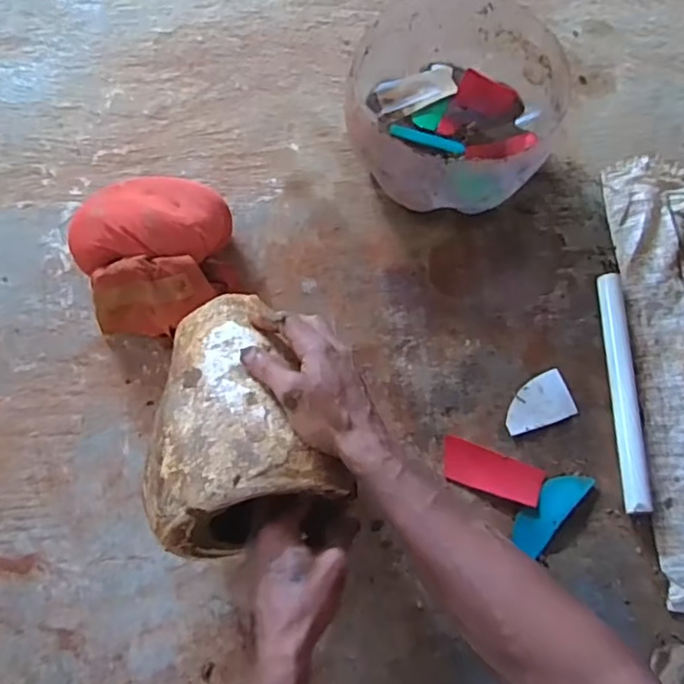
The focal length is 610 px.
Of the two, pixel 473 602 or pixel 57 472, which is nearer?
pixel 473 602

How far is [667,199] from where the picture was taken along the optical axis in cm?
74.6

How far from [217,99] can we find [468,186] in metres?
0.37

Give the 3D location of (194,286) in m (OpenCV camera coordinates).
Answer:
(-0.153, -0.057, 0.643)

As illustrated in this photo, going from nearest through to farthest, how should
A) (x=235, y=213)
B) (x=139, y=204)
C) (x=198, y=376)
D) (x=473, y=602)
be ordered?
(x=473, y=602), (x=198, y=376), (x=139, y=204), (x=235, y=213)

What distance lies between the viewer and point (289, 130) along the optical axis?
79.5 centimetres

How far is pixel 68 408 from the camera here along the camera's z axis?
0.68 meters

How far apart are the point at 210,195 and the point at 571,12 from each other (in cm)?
57.0

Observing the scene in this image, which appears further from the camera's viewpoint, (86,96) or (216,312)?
(86,96)

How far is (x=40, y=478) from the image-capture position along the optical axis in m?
0.65

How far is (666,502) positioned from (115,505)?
0.58 meters

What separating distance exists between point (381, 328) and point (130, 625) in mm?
406

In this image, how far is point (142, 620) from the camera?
0.61 m

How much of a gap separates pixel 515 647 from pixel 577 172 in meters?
0.59

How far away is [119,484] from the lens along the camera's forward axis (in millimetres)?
653

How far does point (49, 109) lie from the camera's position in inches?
31.64

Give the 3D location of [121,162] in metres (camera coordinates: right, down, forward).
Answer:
(-0.276, -0.225, 0.780)

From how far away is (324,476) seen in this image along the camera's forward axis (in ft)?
1.65

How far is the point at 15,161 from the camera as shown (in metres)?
0.78

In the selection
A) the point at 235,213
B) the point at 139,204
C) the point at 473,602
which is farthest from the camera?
the point at 235,213

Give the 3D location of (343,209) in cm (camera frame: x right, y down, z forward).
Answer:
(0.2, -16.2, 76.0)

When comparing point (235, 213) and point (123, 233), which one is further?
point (235, 213)

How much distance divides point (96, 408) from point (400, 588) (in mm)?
381
